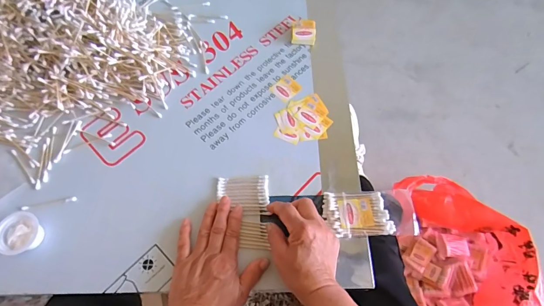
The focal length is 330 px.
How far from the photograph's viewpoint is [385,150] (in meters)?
1.027

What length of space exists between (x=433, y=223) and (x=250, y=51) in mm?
616

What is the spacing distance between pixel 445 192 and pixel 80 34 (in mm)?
820

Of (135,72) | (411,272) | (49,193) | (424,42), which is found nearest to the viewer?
(49,193)

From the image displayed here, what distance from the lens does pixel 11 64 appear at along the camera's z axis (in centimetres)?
52.4

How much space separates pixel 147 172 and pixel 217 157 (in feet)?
0.349

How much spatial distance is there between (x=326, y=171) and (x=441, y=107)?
0.771 metres

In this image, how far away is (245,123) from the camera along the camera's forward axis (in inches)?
20.93

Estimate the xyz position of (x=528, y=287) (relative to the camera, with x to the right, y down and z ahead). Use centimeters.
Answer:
(48.1, 25.1, 62.2)

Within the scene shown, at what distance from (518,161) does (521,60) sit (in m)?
0.432

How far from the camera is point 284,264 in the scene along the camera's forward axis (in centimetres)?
38.8

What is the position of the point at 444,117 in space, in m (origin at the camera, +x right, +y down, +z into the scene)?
(0.553, -0.114, 1.066)

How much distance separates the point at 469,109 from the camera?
3.554 ft

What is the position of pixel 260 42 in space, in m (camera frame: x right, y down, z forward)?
(-0.022, -0.201, 0.602)

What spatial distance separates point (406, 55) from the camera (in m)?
1.176

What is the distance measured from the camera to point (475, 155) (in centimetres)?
100.7

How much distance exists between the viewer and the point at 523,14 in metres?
1.279

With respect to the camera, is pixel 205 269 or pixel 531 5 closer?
pixel 205 269

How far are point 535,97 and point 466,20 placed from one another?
0.389m

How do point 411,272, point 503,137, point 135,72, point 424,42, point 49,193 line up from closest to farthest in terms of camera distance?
point 49,193
point 135,72
point 411,272
point 503,137
point 424,42

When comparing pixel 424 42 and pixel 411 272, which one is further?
pixel 424 42

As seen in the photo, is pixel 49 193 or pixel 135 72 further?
pixel 135 72

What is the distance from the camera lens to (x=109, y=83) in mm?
541
